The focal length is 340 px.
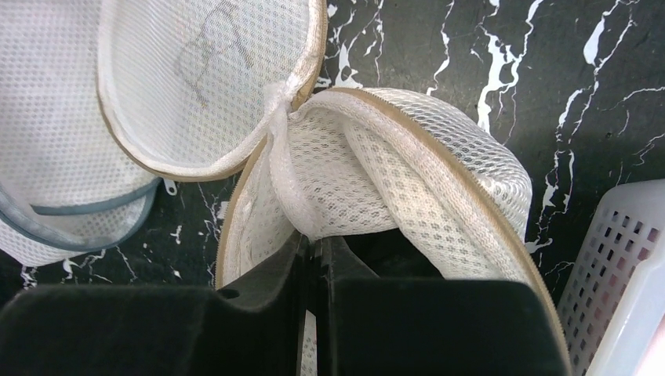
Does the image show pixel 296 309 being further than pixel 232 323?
Yes

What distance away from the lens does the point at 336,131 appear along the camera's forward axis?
0.141 m

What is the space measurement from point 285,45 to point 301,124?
5.3 cm

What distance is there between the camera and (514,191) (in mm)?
135

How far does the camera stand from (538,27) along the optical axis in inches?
8.46

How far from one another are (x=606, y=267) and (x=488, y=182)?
126mm

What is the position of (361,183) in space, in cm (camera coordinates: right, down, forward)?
(1.1, -0.3, 13.4)

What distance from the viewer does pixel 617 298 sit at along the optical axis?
17.2 centimetres

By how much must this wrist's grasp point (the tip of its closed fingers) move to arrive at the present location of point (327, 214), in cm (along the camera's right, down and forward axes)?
(0.6, -0.8, -1.7)

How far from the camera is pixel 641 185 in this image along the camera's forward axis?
0.197 m

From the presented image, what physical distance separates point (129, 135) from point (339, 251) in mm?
176

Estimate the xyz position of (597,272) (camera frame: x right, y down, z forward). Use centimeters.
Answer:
(15.8, 4.9, 20.1)

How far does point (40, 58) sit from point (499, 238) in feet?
0.941

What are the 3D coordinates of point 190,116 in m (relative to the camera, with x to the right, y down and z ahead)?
(-0.086, -0.045, 0.204)

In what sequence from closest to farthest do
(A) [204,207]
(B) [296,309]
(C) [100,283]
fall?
(B) [296,309], (A) [204,207], (C) [100,283]

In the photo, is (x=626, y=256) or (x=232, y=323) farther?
(x=626, y=256)

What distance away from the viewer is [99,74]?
221 mm

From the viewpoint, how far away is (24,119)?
22.0 centimetres

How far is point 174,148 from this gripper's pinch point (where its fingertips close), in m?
0.116

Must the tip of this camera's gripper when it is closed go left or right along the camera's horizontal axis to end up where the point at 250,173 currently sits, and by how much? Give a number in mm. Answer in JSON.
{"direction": "left", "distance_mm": 25}

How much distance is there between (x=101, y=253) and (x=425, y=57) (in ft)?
0.975

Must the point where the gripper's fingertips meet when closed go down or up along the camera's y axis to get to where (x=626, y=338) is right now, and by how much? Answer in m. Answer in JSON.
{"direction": "down", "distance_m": 0.046}

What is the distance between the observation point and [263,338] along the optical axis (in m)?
0.056

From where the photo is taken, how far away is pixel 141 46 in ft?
0.689

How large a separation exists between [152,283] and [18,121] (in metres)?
0.148

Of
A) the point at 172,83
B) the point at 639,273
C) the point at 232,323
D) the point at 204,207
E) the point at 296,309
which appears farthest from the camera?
the point at 204,207
